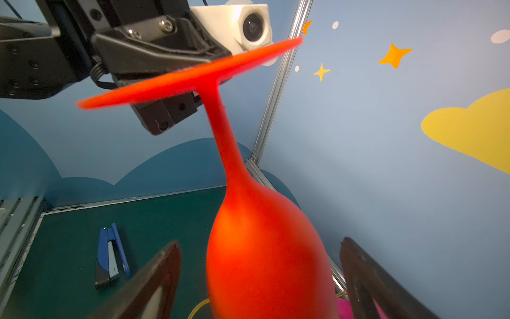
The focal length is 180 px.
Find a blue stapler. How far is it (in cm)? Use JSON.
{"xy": [107, 270], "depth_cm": 41.3}
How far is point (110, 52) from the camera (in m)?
0.104
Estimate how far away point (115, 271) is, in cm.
41.7
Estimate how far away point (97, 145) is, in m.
0.548
